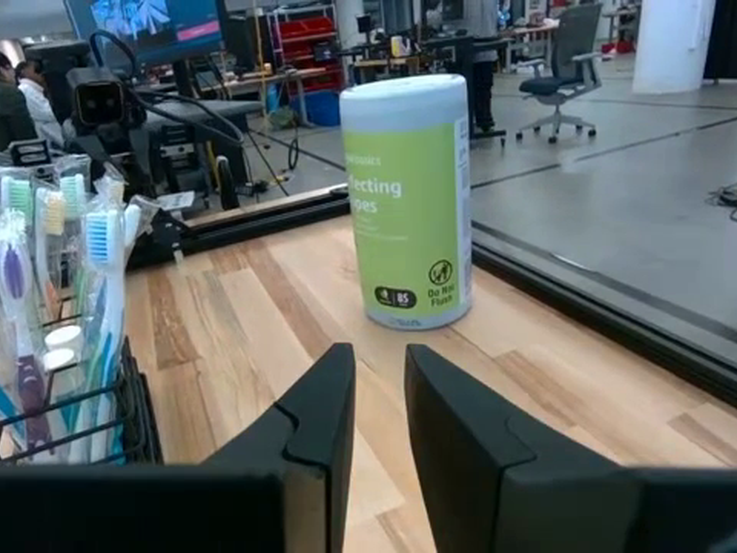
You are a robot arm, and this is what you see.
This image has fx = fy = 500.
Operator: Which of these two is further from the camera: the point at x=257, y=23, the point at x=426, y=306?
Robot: point at x=257, y=23
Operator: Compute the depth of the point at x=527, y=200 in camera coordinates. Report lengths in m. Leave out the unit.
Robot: 3.40
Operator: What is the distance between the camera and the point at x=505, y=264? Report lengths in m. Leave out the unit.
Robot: 0.54
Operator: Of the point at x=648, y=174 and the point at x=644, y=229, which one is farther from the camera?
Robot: point at x=648, y=174
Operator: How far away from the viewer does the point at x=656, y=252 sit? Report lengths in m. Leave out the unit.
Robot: 2.58
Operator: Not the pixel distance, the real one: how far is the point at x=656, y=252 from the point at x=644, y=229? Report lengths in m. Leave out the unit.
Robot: 0.30
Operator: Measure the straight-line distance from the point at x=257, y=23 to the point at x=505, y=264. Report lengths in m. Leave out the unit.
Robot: 4.93
